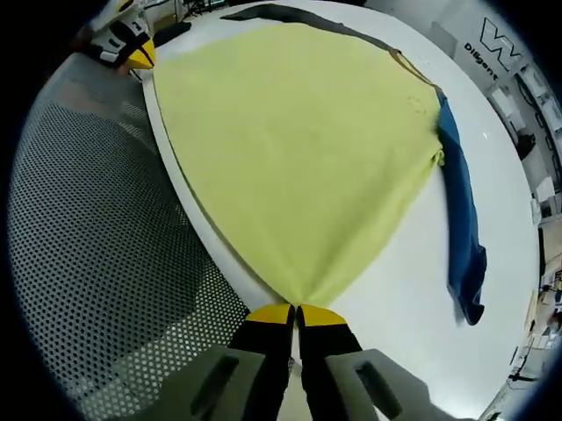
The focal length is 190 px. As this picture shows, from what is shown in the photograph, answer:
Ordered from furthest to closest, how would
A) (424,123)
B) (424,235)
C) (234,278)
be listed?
(424,123)
(424,235)
(234,278)

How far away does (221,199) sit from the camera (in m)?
0.128

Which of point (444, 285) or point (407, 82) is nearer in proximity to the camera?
point (444, 285)

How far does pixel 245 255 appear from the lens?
4.82 inches

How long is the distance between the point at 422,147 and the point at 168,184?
0.855 ft

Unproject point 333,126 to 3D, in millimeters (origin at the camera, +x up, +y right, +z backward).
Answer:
(84, 38, -149)

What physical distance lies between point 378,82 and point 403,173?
5.45 inches

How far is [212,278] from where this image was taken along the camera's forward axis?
12.6 centimetres

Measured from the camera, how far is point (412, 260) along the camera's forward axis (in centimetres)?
13.7

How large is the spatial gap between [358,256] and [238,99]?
175mm

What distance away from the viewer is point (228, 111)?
0.466 ft

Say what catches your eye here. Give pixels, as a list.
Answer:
- blue sleeve (461, 219)

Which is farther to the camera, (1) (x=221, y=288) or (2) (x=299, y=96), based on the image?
(2) (x=299, y=96)

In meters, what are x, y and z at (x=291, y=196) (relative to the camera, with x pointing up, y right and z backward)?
(0.017, 0.001, -0.133)

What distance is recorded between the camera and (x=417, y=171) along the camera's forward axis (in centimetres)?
15.0

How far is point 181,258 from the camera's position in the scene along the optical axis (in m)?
0.124

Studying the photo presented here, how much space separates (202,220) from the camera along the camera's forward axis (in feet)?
0.409

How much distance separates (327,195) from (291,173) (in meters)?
0.032
